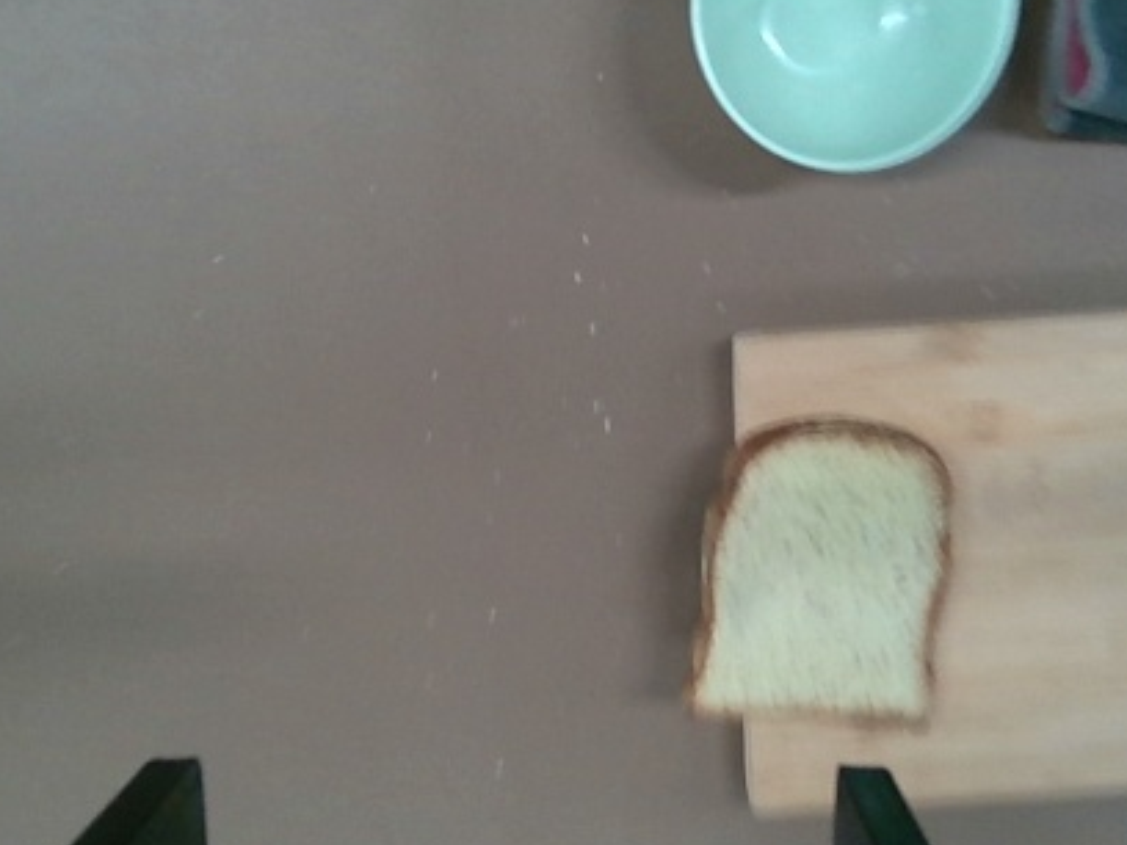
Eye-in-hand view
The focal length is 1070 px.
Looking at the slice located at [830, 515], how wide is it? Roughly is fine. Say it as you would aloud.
Eleven centimetres.

